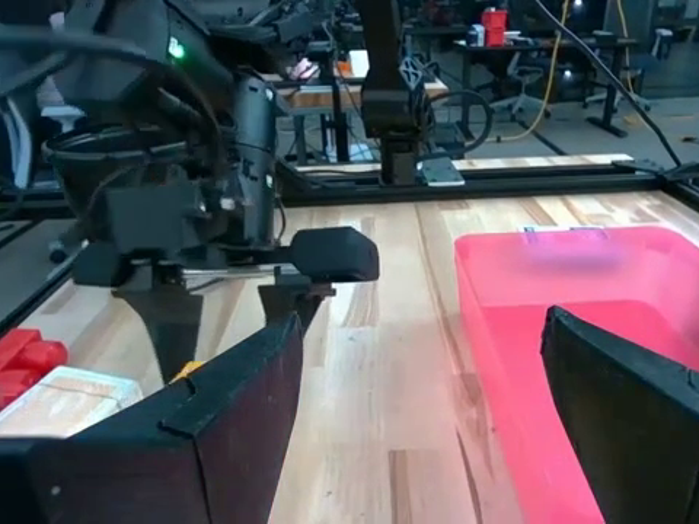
nearer of the point at [101, 74] and the point at [190, 363] ... The point at [101, 74].
distance from camera to the point at [239, 328] ... 0.408m.
the point at [380, 306] camera range ... 0.421m.
